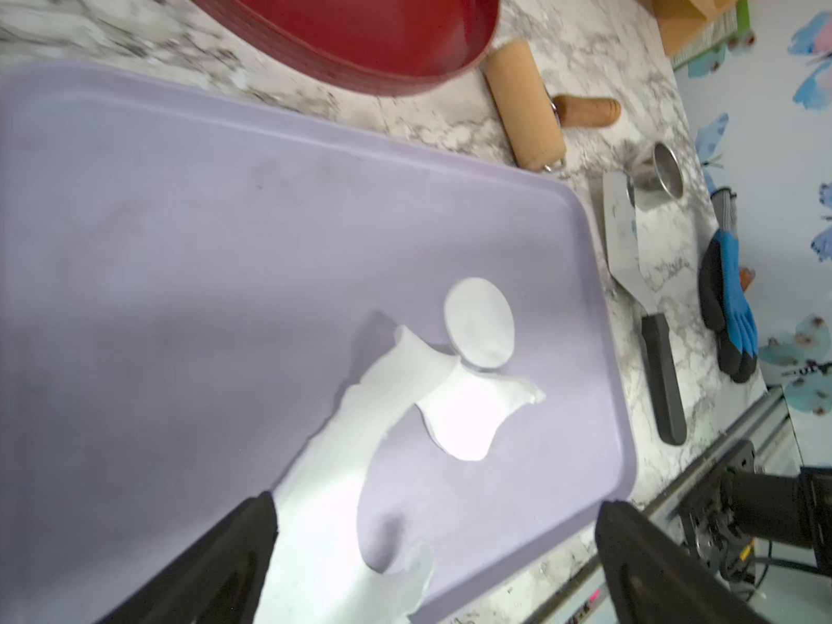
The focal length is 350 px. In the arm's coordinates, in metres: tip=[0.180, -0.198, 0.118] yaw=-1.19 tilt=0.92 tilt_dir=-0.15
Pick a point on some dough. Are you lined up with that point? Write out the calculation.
Dough: pixel (319, 513)
Spot straight below the gripper: (323, 475)
Error right in the image ≈ 0.000 m
Error up in the image ≈ -0.016 m
Image right, in the arm's axes = (cos(yaw), sin(yaw)) = (cos(-1.19), sin(-1.19)) = (0.372, -0.928)
Image up, in the arm's axes = (-sin(yaw), cos(yaw)) = (0.928, 0.372)
Move = error right * image right + error up * image up = 0.000 * (0.372, -0.928) + (-0.016) * (0.928, 0.372) = (-0.015, -0.006) m
New position = tip + move = (0.180, -0.198) + (-0.015, -0.006) = (0.165, -0.204) m
Length of the move = sqrt((-0.015)^2 + (-0.006)^2) = 0.016 m
Lined up (within 0.02 m)? 0.016 < 0.02, so yes
